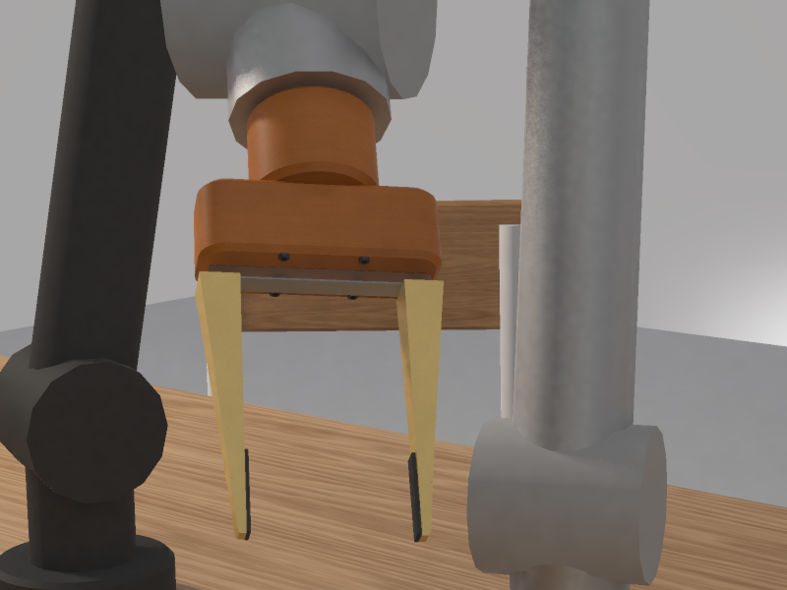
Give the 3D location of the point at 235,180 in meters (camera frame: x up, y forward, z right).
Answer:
(0.048, 0.836, -0.067)

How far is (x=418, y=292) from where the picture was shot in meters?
0.84

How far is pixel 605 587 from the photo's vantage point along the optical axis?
3.836 ft

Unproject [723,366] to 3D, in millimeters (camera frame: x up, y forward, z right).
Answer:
(-203, 5628, 939)

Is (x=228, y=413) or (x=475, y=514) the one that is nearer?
(x=228, y=413)

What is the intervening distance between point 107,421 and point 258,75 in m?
0.55

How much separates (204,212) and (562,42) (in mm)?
400

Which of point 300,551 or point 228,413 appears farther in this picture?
point 300,551

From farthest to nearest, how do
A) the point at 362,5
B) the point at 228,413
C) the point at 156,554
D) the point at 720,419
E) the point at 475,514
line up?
the point at 720,419 → the point at 156,554 → the point at 475,514 → the point at 362,5 → the point at 228,413

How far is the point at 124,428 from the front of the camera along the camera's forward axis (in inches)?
53.89

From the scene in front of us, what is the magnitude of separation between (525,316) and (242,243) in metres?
0.39

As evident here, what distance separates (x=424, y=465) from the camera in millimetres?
798

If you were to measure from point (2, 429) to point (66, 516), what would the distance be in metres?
0.08

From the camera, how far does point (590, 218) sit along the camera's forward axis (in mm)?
1161

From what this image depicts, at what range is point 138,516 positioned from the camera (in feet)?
5.43

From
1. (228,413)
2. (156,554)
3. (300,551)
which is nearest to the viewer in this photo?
(228,413)

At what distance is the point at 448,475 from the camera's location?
1.77 m

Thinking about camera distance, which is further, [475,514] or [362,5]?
[475,514]

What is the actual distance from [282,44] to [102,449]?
567 mm

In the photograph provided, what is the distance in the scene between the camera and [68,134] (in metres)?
1.36

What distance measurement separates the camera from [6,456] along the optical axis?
73.52 inches

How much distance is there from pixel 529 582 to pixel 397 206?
0.40m

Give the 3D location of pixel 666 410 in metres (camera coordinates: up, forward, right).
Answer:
(-0.298, 5.092, 0.703)
